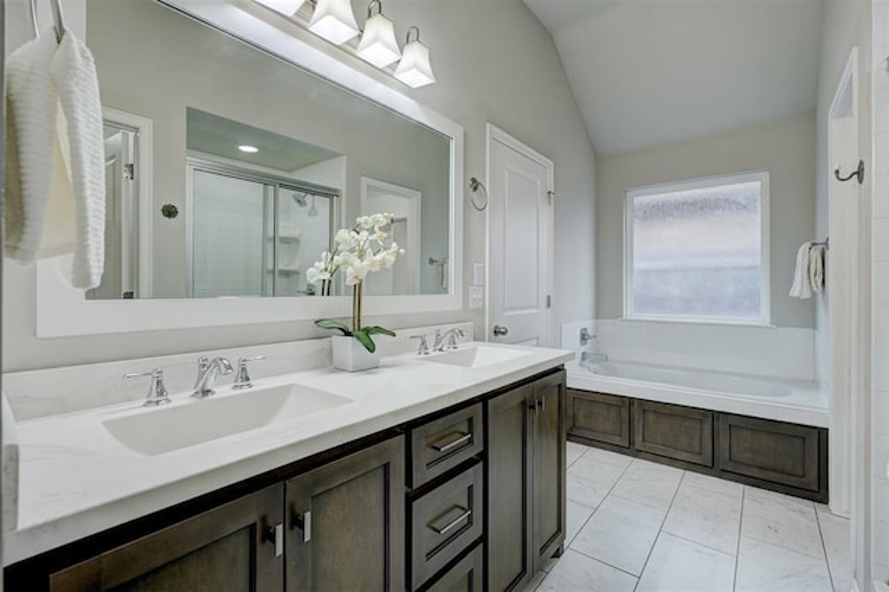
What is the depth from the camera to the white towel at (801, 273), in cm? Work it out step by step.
Edges: (802, 243), (803, 299)
Real size parallel to the image plane: about 33.8 cm
Size in the image = sqrt((803 - 802)^2 + (299 - 243)^2) = 56 px
Focal length: about 440 px
Depth = focal length * real size / size in the image = 440 * 33.8 / 56 = 265.6 cm
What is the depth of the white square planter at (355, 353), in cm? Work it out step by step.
Edges: (331, 356), (379, 356)
Real size parallel to the image plane: about 15.9 cm
Size in the image = 379 - 331 = 48 px
Depth = focal length * real size / size in the image = 440 * 15.9 / 48 = 145.8 cm
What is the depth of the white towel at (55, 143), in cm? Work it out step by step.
Edges: (73, 33), (73, 283)
Real size parallel to the image plane: about 31.8 cm
Size in the image = 283 - 33 = 250 px
Depth = focal length * real size / size in the image = 440 * 31.8 / 250 = 56.0 cm
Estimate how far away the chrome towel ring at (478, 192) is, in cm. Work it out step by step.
Edges: (477, 178), (480, 212)
Real size parallel to the image plane: about 18.3 cm
Size in the image = sqrt((480 - 477)^2 + (212 - 178)^2) = 34 px
Depth = focal length * real size / size in the image = 440 * 18.3 / 34 = 236.8 cm
